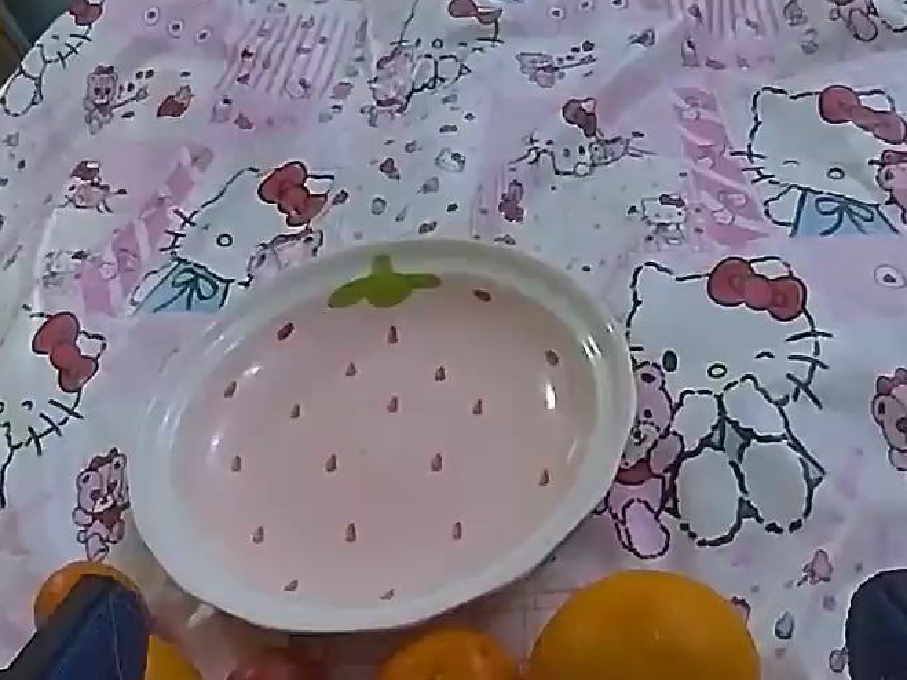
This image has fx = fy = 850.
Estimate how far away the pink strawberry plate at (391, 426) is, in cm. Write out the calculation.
Actual size ≈ 19.8 cm
Edge pixels: (142, 532), (624, 334)
Apparent size = √((624 − 142)² + (532 − 334)²) = 521 px
Depth = focal length × actual size / apparent size = 850 × 19.8 / 521 = 32.3 cm
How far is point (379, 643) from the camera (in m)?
0.269
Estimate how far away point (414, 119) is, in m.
0.481
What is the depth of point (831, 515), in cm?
26.2
